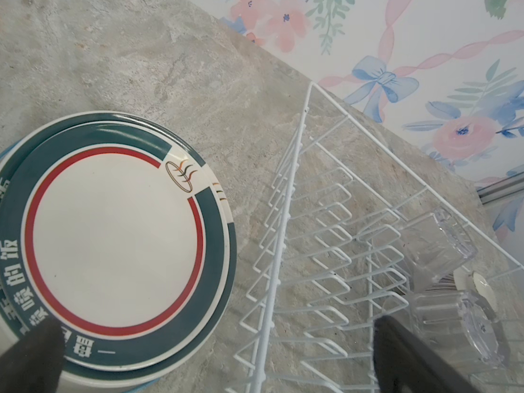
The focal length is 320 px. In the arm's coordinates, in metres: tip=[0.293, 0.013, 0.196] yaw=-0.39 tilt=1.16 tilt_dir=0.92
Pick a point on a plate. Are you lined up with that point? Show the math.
Plate: pixel (114, 246)
Spot straight below the gripper: (94, 370)
Gap right in the image ≈ 0.003 m
Gap up in the image ≈ 0.081 m
Image right, in the arm's axes = (cos(yaw), sin(yaw)) = (cos(-0.39), sin(-0.39)) = (0.925, -0.380)
Image up, in the arm's axes = (-sin(yaw), cos(yaw)) = (0.380, 0.925)
Move = gap right × image right + gap up × image up = 0.003 × (0.925, -0.380) + 0.081 × (0.380, 0.925) = (0.034, 0.074) m
Target = tip + move = (0.293, 0.013) + (0.034, 0.074) = (0.327, 0.087) m
Distance to move = √(0.034² + 0.074²) = 0.081 m
Lined up (within 0.02 m)? 0.081 ≥ 0.02, so no
